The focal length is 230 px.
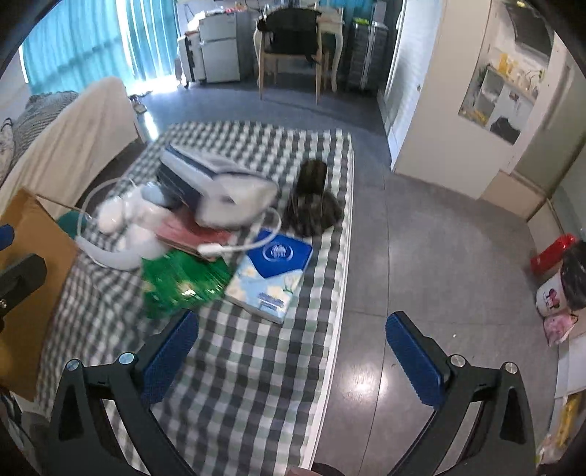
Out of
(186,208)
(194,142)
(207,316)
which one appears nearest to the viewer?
(207,316)

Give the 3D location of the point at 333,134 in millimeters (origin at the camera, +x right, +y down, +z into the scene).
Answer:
(59, -164, 303)

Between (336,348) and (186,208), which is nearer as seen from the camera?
(336,348)

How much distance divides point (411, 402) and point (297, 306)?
2.250ft

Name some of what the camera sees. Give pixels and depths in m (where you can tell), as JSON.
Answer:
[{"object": "tissue pack", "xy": [273, 275], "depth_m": 0.183}, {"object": "green packet", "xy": [181, 282], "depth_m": 0.181}, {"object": "red bottle", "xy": [553, 253]}]

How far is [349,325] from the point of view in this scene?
0.672 m

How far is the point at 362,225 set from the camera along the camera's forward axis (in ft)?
2.860

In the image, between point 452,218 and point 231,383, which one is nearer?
point 231,383

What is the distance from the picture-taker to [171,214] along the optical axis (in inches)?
8.26

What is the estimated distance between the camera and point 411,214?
90.6 cm

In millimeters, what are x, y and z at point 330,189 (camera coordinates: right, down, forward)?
(43, -65, 254)

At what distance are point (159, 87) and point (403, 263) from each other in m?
3.315

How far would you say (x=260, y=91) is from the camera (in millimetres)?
1440

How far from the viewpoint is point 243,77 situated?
1798 mm

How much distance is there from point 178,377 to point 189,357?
22mm

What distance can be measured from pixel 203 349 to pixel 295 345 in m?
0.078

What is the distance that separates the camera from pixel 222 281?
0.647 feet

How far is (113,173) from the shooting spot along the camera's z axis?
1059 mm
